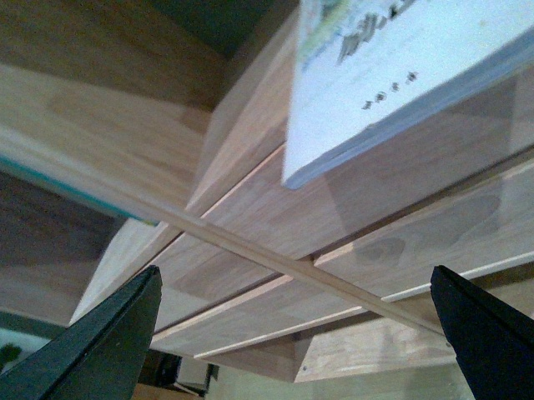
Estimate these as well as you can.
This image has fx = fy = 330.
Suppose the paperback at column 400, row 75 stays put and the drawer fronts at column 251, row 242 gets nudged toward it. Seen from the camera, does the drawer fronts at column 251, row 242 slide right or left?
right
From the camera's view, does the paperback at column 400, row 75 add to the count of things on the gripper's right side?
yes
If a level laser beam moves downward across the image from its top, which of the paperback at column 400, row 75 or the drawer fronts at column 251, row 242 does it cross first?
the paperback
